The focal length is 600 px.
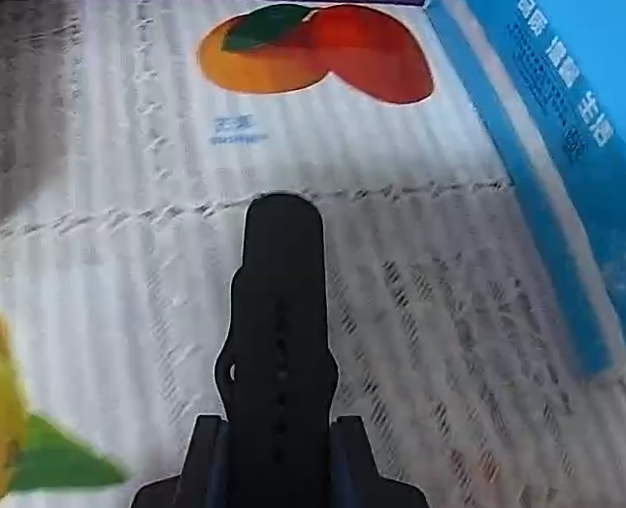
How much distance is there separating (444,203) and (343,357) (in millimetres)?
62

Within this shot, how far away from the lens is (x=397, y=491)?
0.094 metres

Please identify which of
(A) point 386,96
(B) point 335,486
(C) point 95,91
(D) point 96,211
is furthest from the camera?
(A) point 386,96

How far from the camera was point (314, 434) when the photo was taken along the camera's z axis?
0.120 meters

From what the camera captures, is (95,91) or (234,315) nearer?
(234,315)

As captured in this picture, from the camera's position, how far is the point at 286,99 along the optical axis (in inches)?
7.44

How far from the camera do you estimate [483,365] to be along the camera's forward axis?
15.5cm

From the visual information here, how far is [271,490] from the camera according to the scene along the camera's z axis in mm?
112

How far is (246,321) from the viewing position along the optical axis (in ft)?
0.451

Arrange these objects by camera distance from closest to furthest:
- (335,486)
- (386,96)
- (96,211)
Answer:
(335,486)
(96,211)
(386,96)

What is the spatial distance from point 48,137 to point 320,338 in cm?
10.2

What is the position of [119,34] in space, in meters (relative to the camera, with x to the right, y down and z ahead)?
(-0.066, -0.077, 0.189)

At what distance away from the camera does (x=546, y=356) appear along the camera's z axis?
0.527ft

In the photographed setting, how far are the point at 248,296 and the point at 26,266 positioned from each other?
0.196ft

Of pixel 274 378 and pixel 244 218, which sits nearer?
pixel 274 378

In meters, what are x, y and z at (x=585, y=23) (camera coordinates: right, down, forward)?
(0.080, -0.067, 0.152)

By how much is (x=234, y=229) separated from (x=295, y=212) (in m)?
0.017

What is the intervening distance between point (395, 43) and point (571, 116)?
0.084 meters

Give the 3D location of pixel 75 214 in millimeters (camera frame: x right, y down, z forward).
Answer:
(-65, -11, 154)

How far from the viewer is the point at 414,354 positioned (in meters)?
0.153

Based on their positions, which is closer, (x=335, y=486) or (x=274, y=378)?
(x=335, y=486)

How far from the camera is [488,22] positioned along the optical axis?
18.2 centimetres

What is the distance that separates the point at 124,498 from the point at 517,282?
124mm
